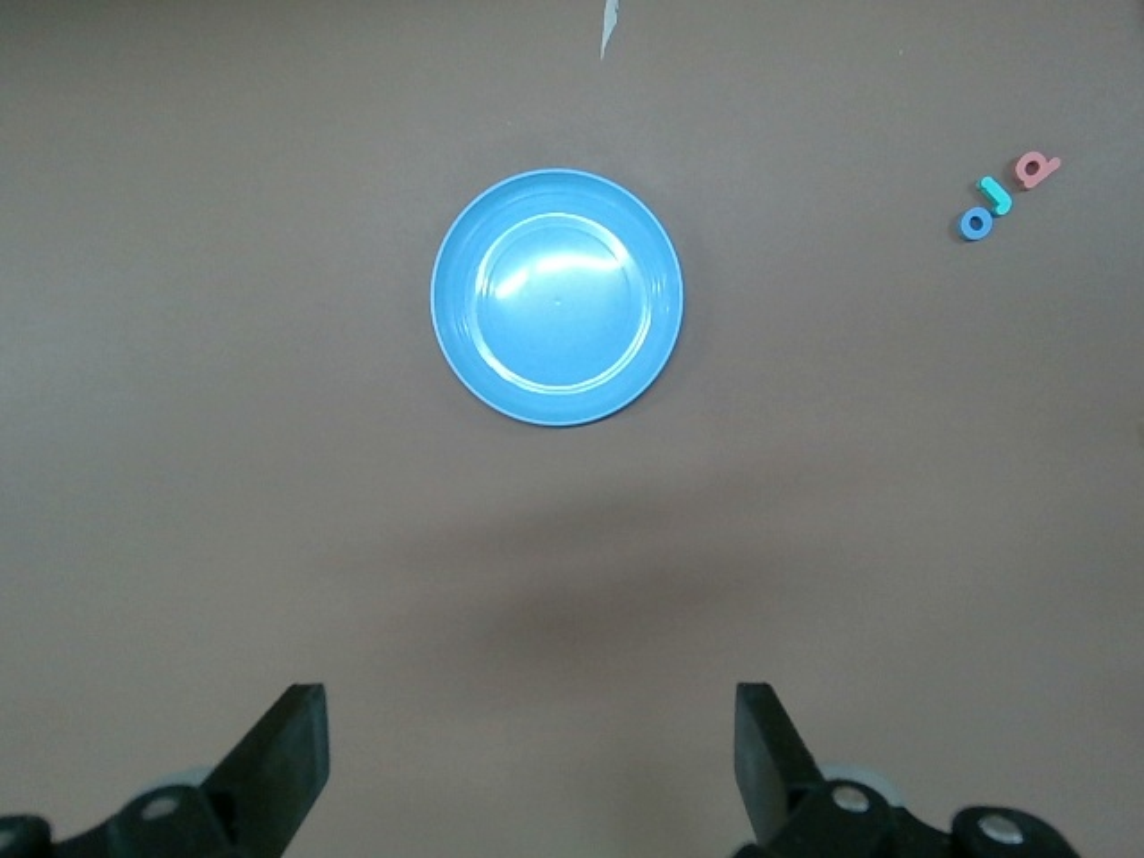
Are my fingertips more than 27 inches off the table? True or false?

false

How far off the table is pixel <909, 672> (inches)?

0.0 inches

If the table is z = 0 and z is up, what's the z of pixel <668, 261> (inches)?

0.7 inches

